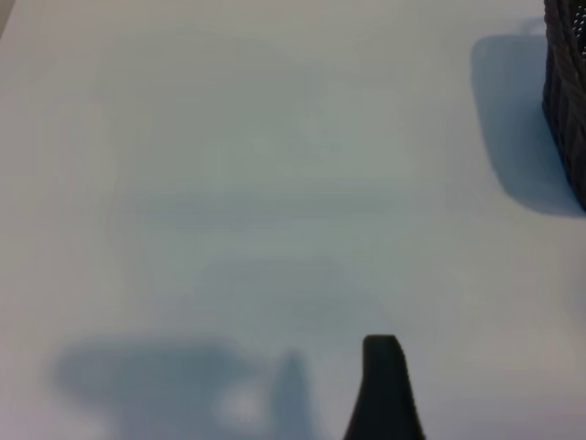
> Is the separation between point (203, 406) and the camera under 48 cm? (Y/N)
Y
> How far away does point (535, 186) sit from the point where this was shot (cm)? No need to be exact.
Around 31 cm
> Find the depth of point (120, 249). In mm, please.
Around 285 mm
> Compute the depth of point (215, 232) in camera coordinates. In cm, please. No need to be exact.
Around 29 cm
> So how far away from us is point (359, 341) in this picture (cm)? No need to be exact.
Around 26 cm
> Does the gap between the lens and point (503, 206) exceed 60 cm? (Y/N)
N
